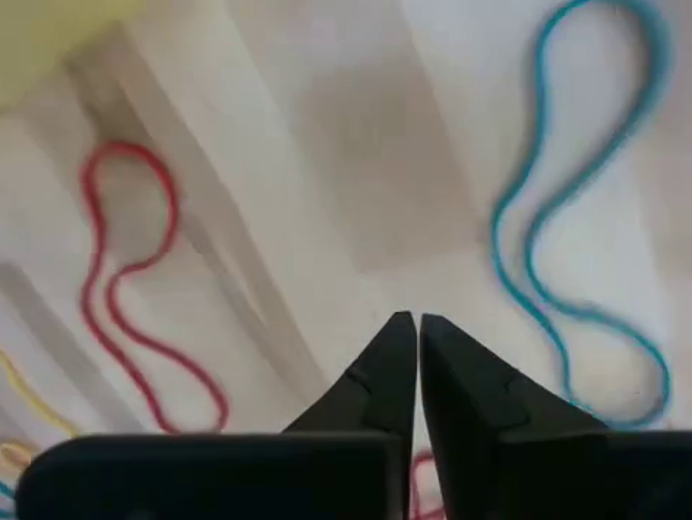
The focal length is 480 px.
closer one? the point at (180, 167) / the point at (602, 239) the point at (602, 239)
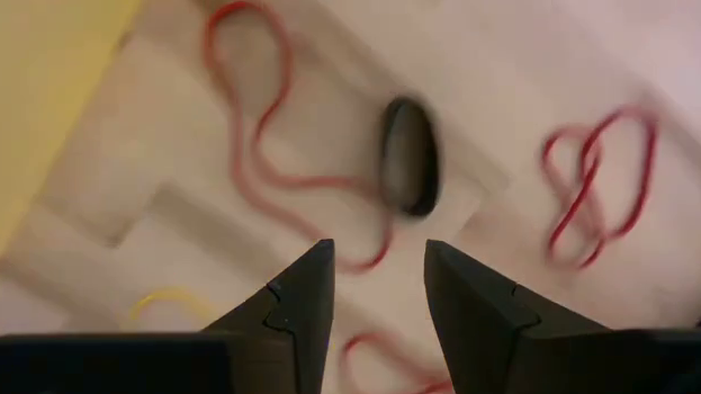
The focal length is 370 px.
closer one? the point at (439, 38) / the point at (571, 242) the point at (439, 38)
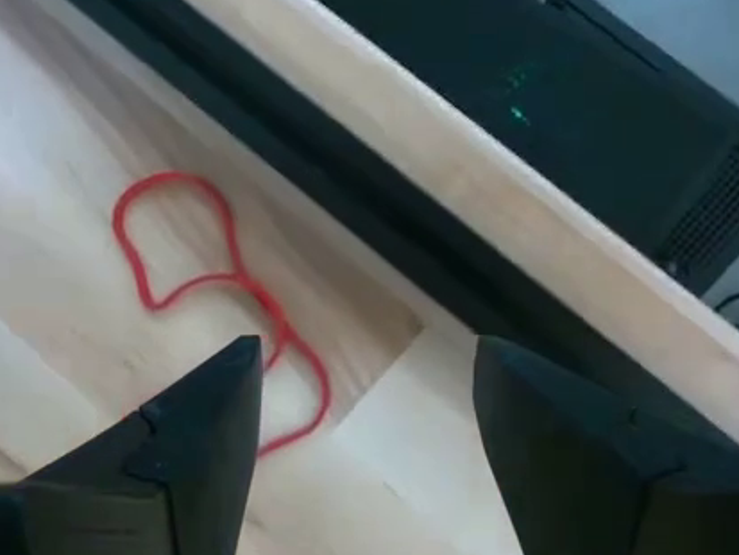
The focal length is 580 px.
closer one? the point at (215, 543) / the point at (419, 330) the point at (215, 543)
